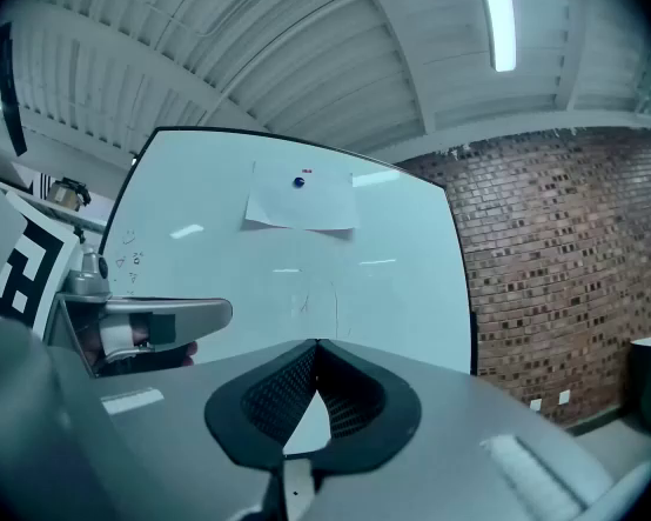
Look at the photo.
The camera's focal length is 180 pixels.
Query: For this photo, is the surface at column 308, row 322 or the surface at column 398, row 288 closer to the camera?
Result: surface at column 308, row 322
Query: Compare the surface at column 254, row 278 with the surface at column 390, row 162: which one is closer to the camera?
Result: surface at column 254, row 278
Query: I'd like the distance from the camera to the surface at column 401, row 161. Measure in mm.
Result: 1484
